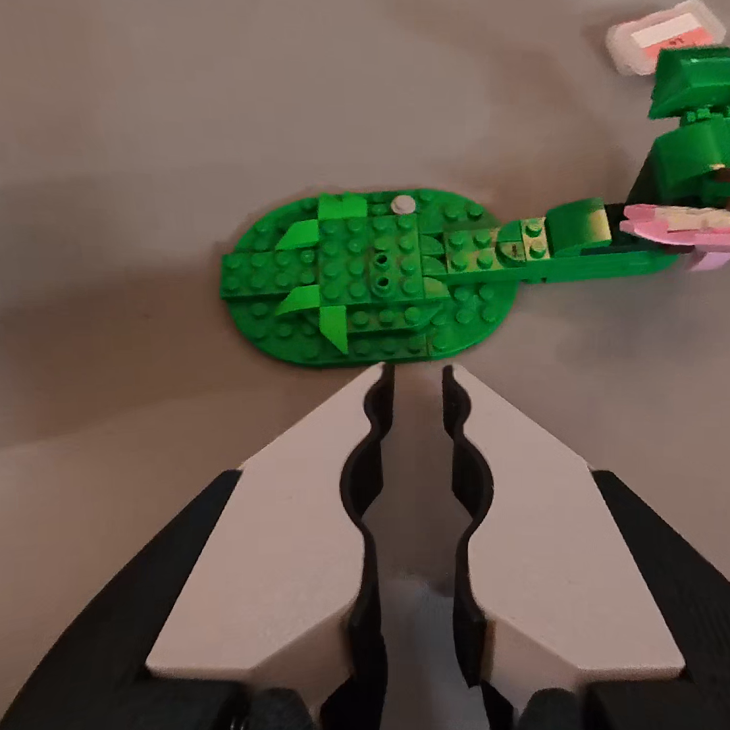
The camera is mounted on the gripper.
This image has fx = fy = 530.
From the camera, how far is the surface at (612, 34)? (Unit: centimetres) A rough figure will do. 20 centimetres
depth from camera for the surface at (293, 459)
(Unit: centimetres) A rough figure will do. 10 centimetres
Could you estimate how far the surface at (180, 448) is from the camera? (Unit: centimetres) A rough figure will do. 17 centimetres
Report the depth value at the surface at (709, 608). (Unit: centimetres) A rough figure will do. 6 centimetres
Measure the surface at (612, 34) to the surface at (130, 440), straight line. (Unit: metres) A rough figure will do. 0.22 metres
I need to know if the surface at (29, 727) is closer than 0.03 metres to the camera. No
